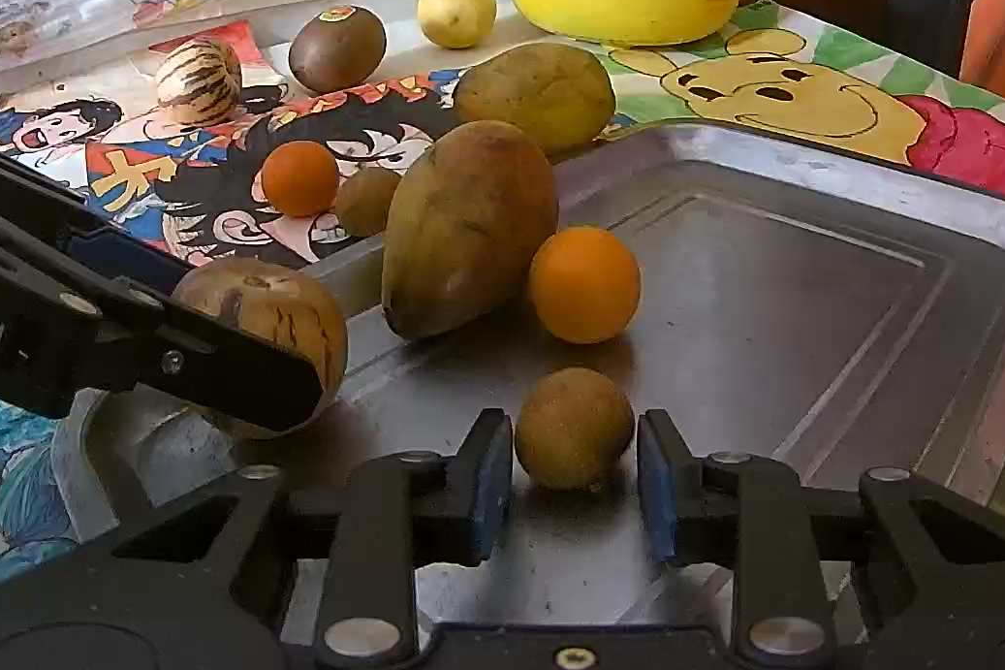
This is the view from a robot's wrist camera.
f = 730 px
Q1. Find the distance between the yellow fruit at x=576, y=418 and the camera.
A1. 15.1 centimeters

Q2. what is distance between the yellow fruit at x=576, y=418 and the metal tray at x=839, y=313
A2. 10.8 centimeters

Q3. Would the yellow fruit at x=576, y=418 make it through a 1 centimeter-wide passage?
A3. no

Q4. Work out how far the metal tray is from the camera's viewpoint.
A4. 21.8 centimeters

